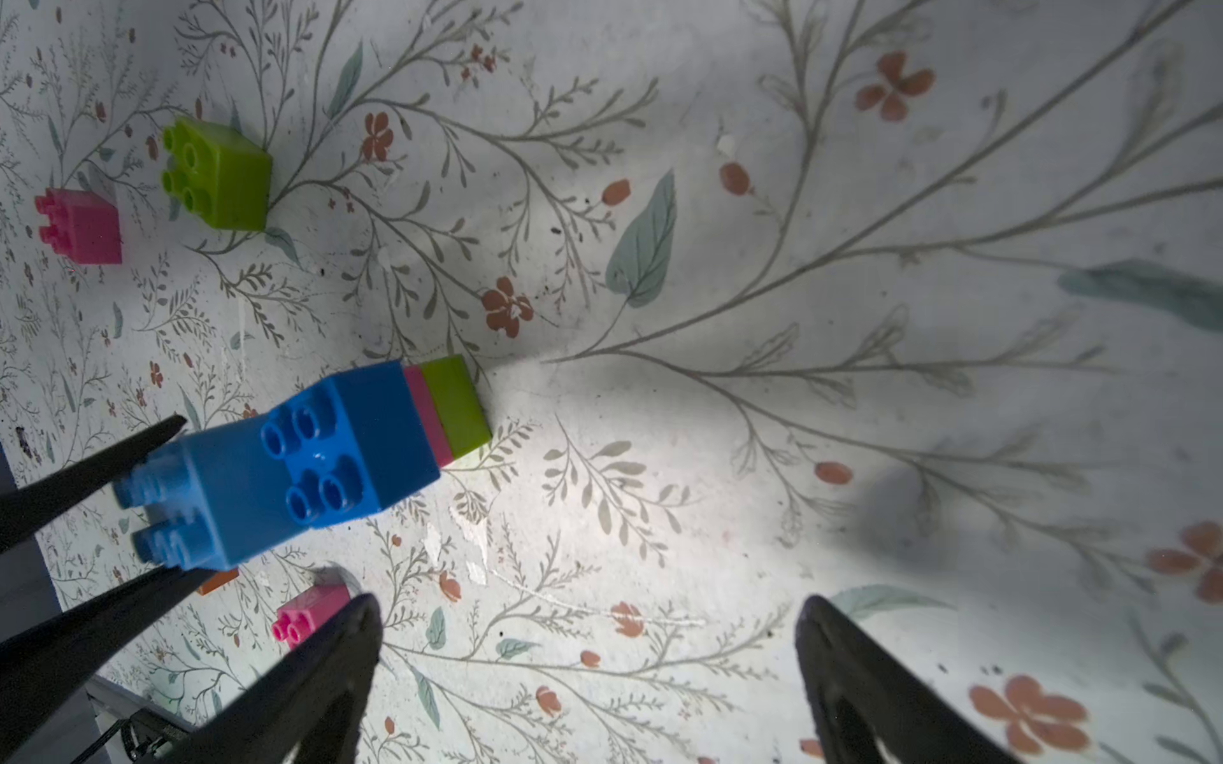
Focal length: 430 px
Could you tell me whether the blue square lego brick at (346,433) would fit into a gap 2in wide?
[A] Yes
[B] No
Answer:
[A]
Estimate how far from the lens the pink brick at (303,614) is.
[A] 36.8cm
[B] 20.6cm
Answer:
[B]
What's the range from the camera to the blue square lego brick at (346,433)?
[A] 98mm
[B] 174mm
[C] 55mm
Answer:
[A]
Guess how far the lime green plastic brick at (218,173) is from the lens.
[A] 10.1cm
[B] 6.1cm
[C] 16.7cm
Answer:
[C]
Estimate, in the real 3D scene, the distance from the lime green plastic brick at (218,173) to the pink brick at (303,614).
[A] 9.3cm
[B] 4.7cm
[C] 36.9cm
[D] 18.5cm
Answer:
[D]
